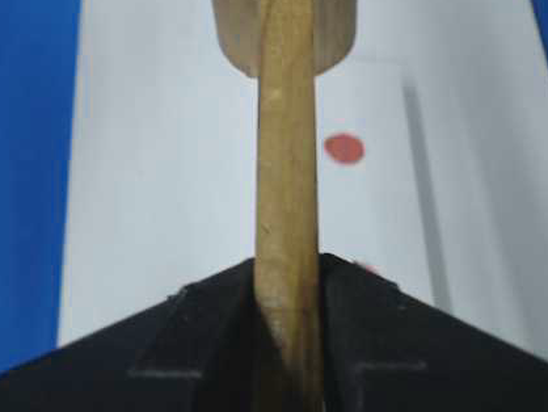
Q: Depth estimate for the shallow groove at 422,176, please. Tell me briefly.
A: It's roughly 367 mm from the lens.
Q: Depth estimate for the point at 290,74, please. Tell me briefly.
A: It's roughly 143 mm from the lens.
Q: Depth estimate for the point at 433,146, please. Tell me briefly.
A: It's roughly 377 mm from the lens.
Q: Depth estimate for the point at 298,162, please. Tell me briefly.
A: It's roughly 137 mm from the lens.
